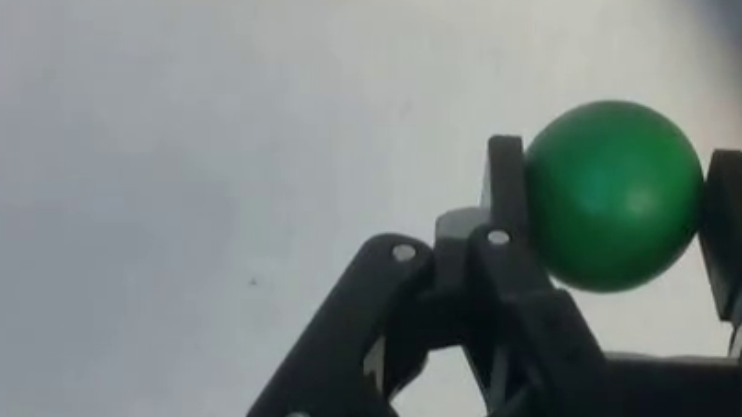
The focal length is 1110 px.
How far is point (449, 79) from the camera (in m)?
0.422
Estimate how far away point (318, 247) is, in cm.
46.0
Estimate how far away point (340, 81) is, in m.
0.419
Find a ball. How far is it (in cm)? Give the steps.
Pixel: (612, 171)
Endpoints: (614, 101), (614, 291)
Size in the image = 291 − 101 = 190 px
True size ≈ 3.6 cm
Depth = focal length × true size / size in the image = 1110 × 3.6 / 190 = 21.0 cm
